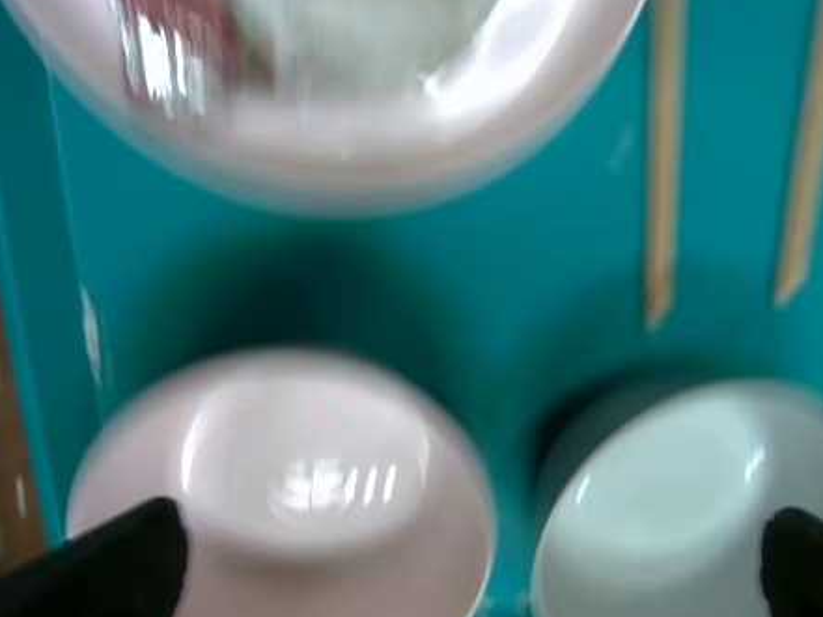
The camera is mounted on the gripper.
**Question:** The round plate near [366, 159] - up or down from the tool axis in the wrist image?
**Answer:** Up

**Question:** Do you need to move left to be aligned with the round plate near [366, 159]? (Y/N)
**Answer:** Y

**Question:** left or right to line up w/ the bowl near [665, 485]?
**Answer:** Right

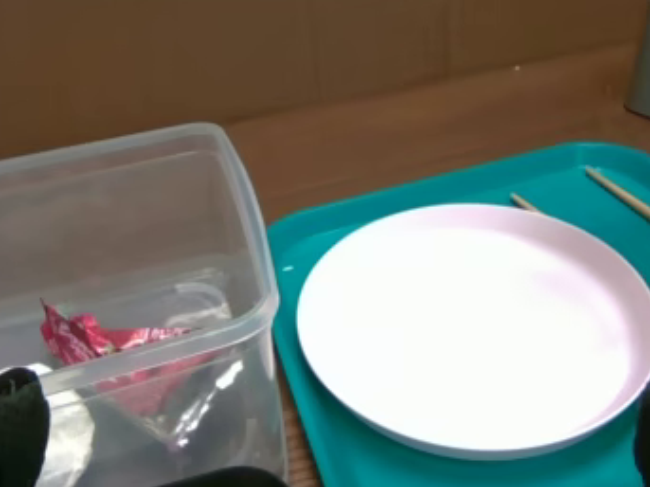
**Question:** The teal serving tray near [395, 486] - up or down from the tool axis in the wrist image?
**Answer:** Down

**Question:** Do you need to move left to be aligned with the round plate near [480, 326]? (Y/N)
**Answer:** N

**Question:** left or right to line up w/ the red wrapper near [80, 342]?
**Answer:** Left

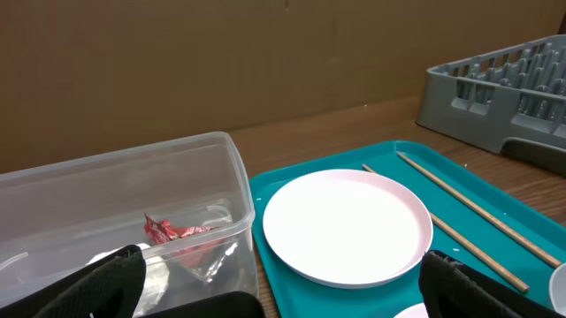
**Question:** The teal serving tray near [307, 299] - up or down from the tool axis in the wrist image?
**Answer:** Down

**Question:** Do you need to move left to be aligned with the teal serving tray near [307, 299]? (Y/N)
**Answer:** N

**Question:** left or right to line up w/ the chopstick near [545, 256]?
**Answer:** Right

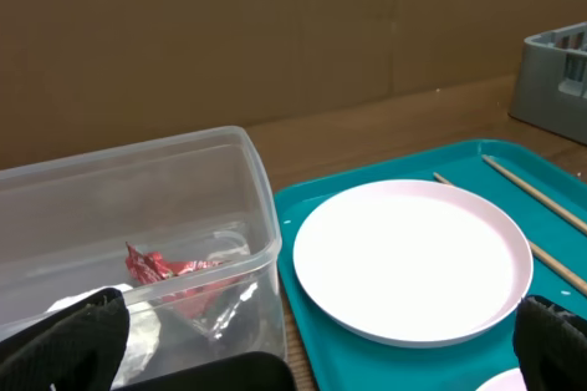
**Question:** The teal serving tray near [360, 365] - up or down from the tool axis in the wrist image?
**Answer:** Down

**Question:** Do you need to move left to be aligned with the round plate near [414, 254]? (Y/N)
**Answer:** N

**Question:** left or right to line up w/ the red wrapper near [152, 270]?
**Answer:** Left

